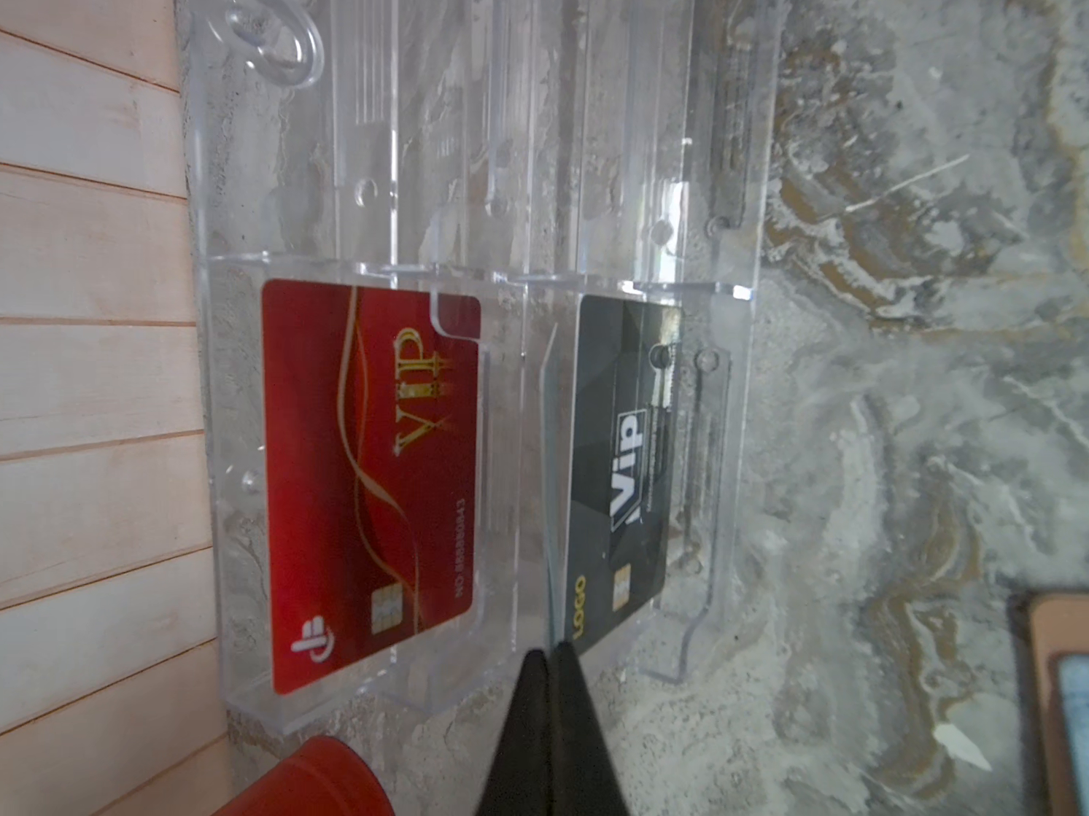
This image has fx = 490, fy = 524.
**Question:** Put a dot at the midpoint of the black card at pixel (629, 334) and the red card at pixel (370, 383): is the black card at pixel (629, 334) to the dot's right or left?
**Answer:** right

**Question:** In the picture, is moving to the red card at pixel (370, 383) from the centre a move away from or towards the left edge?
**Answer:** towards

